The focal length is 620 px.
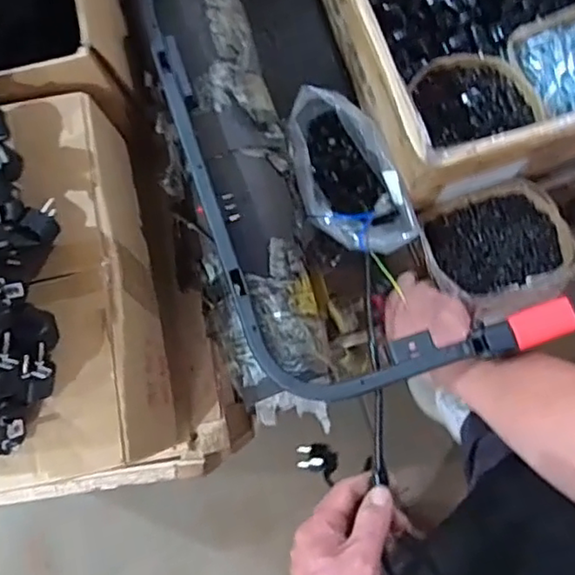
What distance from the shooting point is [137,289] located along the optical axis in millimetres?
605

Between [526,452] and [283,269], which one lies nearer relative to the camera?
[526,452]

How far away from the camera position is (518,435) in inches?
20.43

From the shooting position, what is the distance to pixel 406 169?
0.685 metres

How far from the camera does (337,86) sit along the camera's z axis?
0.846 metres

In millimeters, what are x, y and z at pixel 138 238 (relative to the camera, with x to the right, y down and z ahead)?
(-156, -54, 657)

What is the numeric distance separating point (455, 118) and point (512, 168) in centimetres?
9.2

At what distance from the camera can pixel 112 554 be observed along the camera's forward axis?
1.465 meters

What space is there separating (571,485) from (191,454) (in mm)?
462

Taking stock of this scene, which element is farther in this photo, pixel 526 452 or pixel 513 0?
pixel 513 0

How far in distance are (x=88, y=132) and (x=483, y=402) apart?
429 mm

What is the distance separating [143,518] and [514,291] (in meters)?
1.089

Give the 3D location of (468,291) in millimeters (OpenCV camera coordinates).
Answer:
(209, 2, 723)

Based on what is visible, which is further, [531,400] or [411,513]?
[411,513]

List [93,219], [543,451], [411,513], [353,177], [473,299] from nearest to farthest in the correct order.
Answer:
[543,451] < [93,219] < [473,299] < [353,177] < [411,513]

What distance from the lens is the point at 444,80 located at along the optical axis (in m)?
0.750

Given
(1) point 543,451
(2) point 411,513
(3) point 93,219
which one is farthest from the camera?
(2) point 411,513

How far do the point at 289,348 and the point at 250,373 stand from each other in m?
0.044

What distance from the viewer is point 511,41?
753 mm

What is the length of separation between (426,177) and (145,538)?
1.164 m

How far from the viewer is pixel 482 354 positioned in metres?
0.536

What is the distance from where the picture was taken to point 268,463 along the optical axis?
1484mm

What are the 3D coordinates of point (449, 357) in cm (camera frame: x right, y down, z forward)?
(14.1, 5.8, 55.1)
